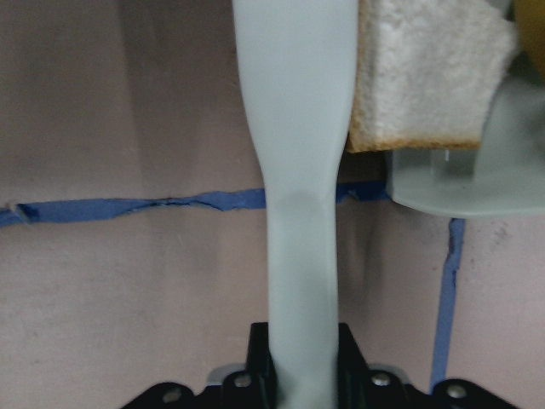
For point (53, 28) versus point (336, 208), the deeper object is point (336, 208).
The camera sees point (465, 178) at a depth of 19.7 centimetres.
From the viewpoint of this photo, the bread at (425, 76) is 15.4 centimetres away.
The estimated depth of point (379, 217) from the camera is 20.2 centimetres.
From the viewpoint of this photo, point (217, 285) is 19.6 centimetres away.
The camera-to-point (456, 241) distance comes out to 21.4 centimetres.
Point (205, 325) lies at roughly 20.0 centimetres from the camera.
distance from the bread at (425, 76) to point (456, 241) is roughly 10.0 centimetres
